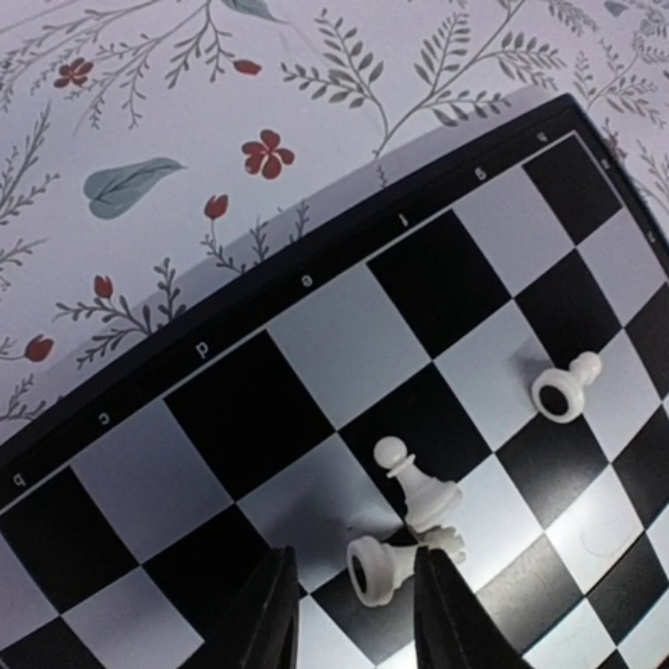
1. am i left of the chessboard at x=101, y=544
No
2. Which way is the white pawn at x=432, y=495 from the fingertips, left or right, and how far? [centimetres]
Right 1.8 centimetres
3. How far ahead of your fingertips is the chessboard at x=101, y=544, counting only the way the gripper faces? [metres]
0.006 metres
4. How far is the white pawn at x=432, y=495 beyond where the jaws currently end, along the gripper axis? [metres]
0.018 metres
